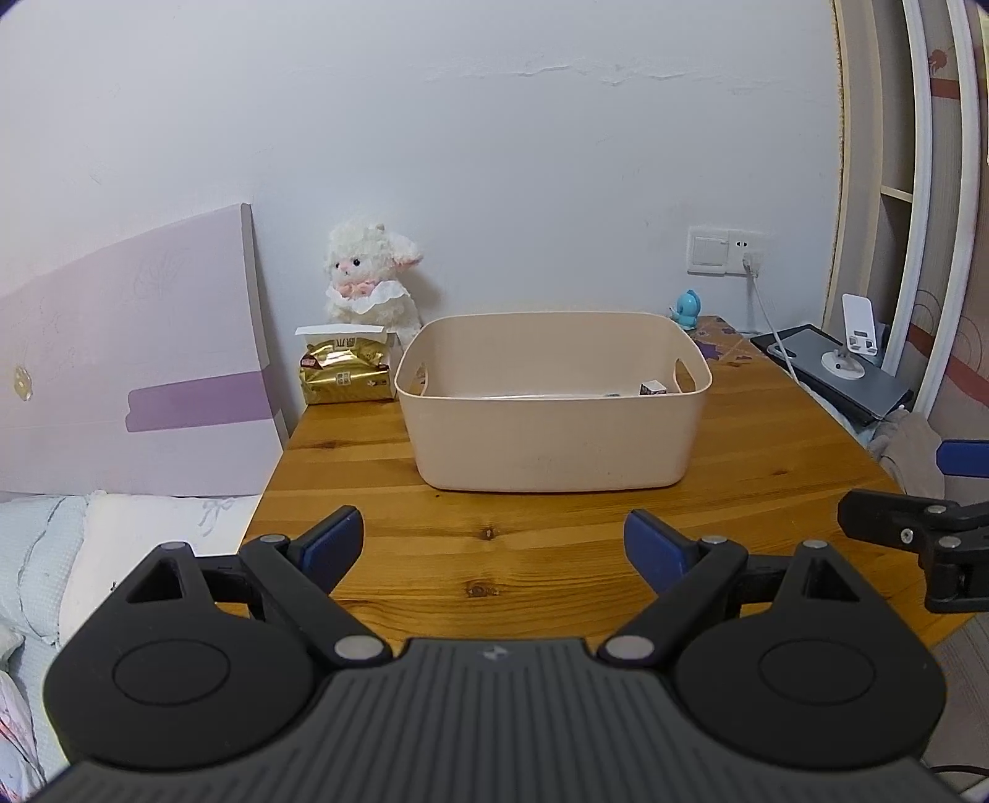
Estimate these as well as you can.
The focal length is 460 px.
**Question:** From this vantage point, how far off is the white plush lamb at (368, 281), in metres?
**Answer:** Approx. 0.656 m

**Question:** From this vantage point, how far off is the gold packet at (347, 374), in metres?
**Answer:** Approx. 0.600 m

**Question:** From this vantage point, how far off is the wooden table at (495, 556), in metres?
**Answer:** Approx. 0.379 m

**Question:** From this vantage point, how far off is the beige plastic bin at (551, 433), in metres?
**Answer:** Approx. 0.387 m

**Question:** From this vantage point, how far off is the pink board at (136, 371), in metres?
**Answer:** Approx. 0.695 m

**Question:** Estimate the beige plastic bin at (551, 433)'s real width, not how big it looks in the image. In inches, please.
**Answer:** Approx. 10.5 in

